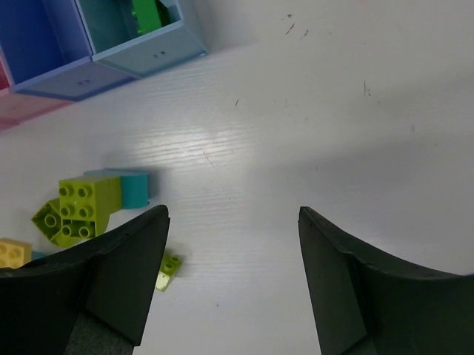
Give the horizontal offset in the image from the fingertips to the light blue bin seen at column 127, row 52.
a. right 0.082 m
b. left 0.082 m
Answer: b. left 0.082 m
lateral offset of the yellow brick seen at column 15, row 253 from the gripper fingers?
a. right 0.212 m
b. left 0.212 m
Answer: b. left 0.212 m
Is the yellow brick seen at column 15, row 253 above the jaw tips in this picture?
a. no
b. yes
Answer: a. no
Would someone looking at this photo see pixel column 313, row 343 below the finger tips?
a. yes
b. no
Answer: a. yes
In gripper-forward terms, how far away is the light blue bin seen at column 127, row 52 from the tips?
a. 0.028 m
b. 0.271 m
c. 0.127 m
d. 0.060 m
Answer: c. 0.127 m
